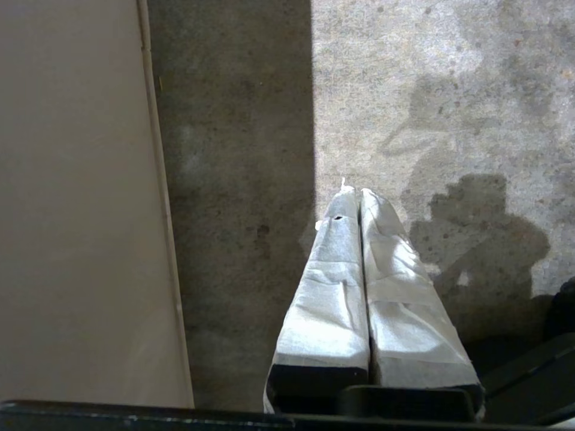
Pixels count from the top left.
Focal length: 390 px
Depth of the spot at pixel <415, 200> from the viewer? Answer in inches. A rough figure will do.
19 inches

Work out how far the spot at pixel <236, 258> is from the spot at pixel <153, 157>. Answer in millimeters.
231 millimeters

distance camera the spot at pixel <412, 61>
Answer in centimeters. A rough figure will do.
45 centimeters

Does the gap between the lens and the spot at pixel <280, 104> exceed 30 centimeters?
yes

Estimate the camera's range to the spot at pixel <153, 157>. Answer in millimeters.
339 millimeters

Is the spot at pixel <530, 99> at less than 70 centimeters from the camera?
yes

